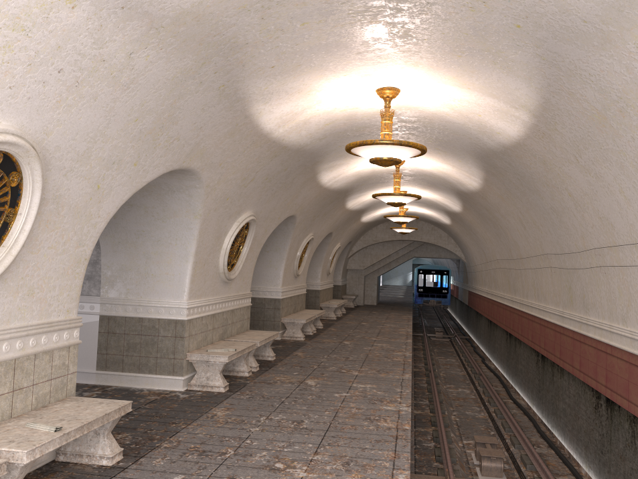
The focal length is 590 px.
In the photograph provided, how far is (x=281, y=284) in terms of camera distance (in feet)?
46.8

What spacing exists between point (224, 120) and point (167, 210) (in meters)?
1.98

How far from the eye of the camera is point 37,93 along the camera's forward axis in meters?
4.02

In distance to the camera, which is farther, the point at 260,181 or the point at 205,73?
the point at 260,181

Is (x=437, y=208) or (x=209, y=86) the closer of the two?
(x=209, y=86)

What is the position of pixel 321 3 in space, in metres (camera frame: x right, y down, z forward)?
(0.02, -1.94, 4.89)

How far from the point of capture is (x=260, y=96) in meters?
6.49

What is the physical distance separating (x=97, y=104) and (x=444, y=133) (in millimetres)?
5814

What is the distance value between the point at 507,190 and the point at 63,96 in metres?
8.01

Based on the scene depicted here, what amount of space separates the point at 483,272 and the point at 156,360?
47.5 ft

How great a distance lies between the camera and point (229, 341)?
967 cm

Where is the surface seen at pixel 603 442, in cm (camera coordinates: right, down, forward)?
(379, 270, 787)

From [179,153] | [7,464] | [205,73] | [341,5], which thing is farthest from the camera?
[179,153]

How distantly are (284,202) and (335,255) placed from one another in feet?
36.1

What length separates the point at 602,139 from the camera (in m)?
5.59

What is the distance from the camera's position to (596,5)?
389cm

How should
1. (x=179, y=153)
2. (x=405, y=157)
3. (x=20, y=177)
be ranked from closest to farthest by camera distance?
1. (x=20, y=177)
2. (x=179, y=153)
3. (x=405, y=157)

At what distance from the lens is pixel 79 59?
410 cm

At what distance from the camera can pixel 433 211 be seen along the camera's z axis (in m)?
20.6

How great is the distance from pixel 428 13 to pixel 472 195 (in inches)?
344

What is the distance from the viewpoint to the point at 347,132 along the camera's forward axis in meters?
9.26

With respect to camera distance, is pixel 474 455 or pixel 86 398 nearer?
pixel 86 398

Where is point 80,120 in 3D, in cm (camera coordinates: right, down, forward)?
(-184, -91, 460)
